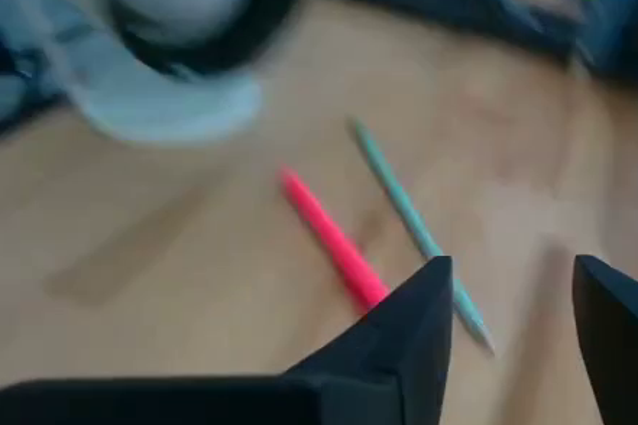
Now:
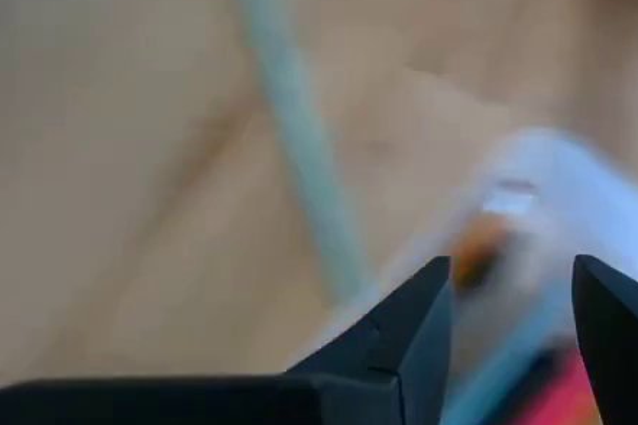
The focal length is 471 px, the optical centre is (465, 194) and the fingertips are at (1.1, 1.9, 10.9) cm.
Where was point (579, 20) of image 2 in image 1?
[608, 139]
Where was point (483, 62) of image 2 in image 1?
[539, 170]
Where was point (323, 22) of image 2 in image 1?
[422, 158]
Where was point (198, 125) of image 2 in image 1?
[352, 225]
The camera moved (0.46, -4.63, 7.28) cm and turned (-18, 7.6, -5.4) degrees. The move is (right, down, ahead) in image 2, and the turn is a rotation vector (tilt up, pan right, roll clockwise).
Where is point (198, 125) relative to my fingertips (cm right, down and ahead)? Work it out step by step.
In image 1: (352, 225)
Lens distortion: small
With the camera's turn undone = (352, 225) rotated by (18, -7.6, 5.4) degrees = (282, 58)
Parallax in x = 282 − 198 = 84 px
Pixels from centre = 282 − 465 = -183 px
Depth = (focal length × move right − pixels from centre × move ahead) ÷ parallax = (471 × 0.46 − (-183) × 7.28) ÷ 84 = (216.66 − (-1332.24)) ÷ 84 = 1548.9 ÷ 84 = 18.4 cm
Right of the camera = (x − centre x) × depth ÷ focal length = (198 − 465) × 18.4 ÷ 471 = -10.4 cm
Down from the camera = (y − centre y) × depth ÷ focal length = (125 − 194) × 18.4 ÷ 471 = -2.7 cm
From the fingertips = (right, down, depth) − fingertips = (-10.4, -2.7, 18.4) − (1.1, 1.9, 10.9) = (-11.5, -4.6, 7.5) cm
Between the fingers? no
